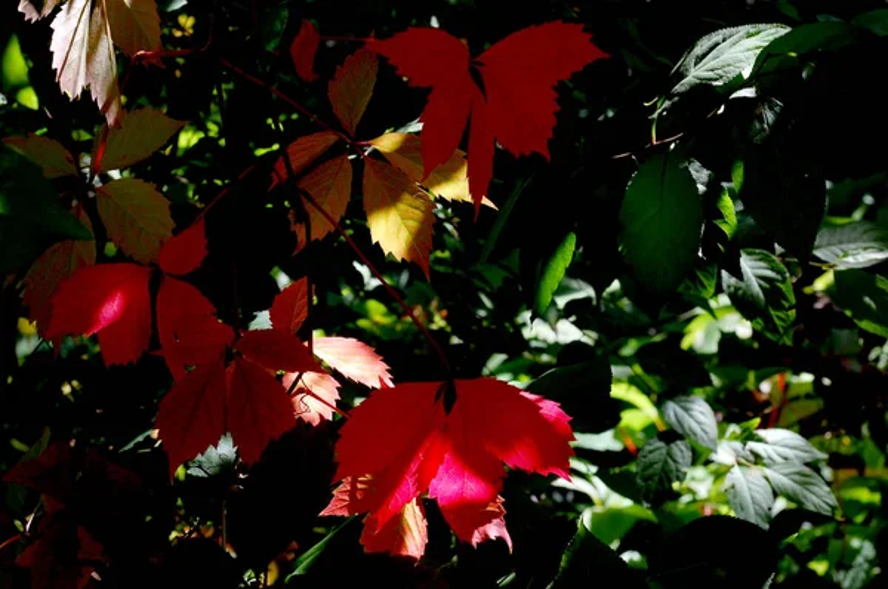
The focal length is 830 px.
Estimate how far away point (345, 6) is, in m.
0.576
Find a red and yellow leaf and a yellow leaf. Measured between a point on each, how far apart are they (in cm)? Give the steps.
Red and yellow leaf: pixel (56, 271), depth ~ 44.1 cm
Yellow leaf: pixel (440, 175), depth ~ 46.9 cm
Gap across the image ~ 21.1 cm
Depth gap = 46.9 - 44.1 = 2.8 cm
Total distance = sqrt(gap across the image**2 + depth gap**2) = sqrt(21.1**2 + 2.8**2) = 21.3 cm
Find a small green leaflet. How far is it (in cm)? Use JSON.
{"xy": [691, 419], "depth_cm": 62.4}
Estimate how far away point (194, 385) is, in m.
0.394
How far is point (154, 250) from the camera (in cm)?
43.7
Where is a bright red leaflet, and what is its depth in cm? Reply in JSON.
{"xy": [446, 450], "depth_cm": 37.9}
